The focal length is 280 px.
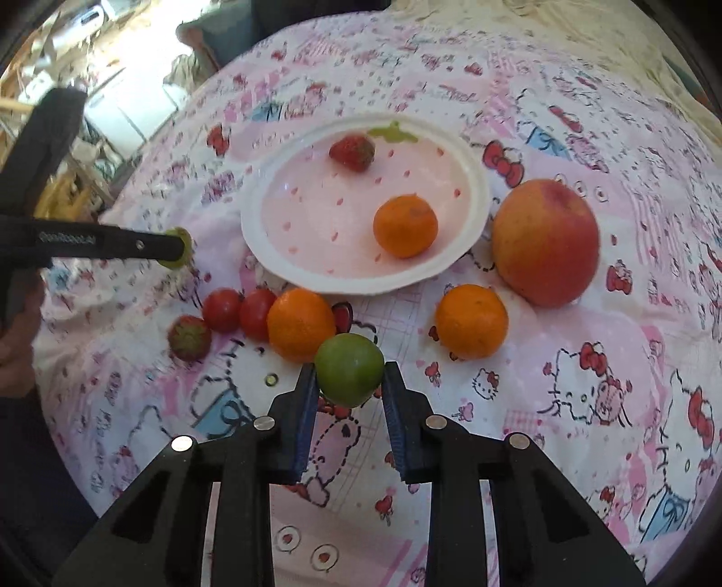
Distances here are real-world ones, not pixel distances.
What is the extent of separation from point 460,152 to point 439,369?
0.179 m

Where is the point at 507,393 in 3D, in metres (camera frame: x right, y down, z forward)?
(0.091, 0.054, 0.135)

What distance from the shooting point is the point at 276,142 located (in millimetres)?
263

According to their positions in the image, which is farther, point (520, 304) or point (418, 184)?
point (418, 184)

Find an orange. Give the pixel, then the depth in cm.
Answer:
(404, 225), 16.7 cm

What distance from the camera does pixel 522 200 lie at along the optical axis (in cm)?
13.5

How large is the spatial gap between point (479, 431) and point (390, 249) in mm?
127

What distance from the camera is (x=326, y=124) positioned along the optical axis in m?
0.242

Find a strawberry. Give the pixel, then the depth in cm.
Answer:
(353, 152), 21.5 cm

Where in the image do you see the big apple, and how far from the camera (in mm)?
(546, 241), 123 mm

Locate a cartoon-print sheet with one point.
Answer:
(586, 406)

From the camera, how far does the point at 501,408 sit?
0.131 metres

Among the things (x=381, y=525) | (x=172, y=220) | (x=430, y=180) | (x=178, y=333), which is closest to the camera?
(x=381, y=525)

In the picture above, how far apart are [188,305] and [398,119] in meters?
0.259

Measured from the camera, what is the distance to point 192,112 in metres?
0.312

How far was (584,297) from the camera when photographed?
0.146 metres

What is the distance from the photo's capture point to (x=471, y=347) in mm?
137

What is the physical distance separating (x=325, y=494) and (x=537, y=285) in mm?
169

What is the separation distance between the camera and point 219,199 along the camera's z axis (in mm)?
252

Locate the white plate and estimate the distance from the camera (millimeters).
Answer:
(478, 180), 186 millimeters

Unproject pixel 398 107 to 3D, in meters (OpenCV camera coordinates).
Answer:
(0.053, -0.210, 0.247)

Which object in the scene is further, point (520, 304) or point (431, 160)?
point (431, 160)
